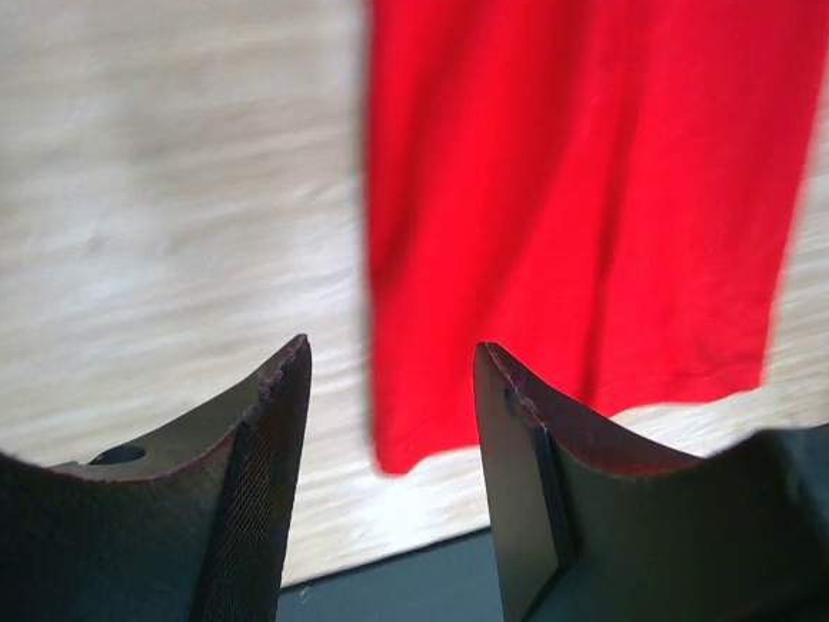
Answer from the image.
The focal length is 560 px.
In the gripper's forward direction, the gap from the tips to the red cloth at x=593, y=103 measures 138mm.
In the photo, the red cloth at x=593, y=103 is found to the right of the gripper.
